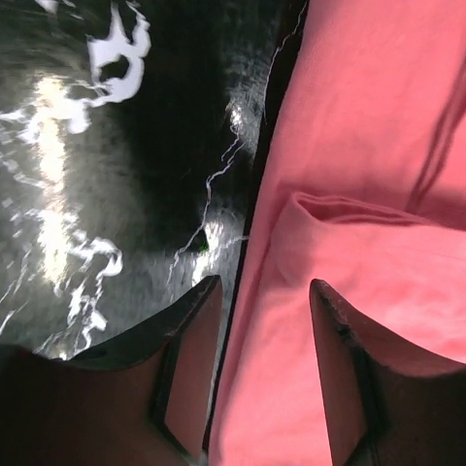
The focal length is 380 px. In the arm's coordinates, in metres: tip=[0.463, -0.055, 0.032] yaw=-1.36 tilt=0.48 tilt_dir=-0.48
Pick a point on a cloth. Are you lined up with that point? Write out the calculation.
Cloth: at (420, 179)
Where the gripper would land: (255, 266)
Error right in the picture ≈ 0.074 m
Error up in the picture ≈ 0.032 m
Picture right, in the arm's axes = (cos(yaw), sin(yaw)) = (cos(-1.36), sin(-1.36)) = (0.209, -0.978)
Picture up, in the arm's axes = (-sin(yaw), cos(yaw)) = (0.978, 0.209)
Move = error right × picture right + error up × picture up = 0.074 × (0.209, -0.978) + 0.032 × (0.978, 0.209) = (0.047, -0.066) m
New position = tip + move = (0.463, -0.055) + (0.047, -0.066) = (0.510, -0.121) m
Distance to move = √(0.047² + (-0.066)²) = 0.081 m
Lined up (within 0.02 m)? 0.081 ≥ 0.02, so no
